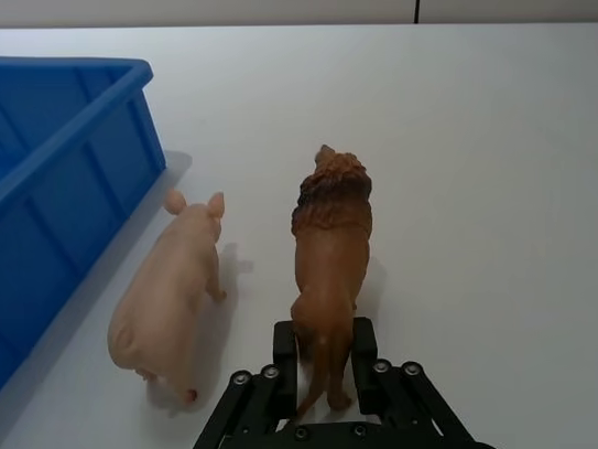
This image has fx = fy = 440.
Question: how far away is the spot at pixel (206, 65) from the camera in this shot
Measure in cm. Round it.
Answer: roughly 43 cm

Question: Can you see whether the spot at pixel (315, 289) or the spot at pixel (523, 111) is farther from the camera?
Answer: the spot at pixel (523, 111)

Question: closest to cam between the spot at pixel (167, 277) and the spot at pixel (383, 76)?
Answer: the spot at pixel (167, 277)

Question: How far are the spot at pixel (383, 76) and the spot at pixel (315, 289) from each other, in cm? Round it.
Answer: roughly 28 cm

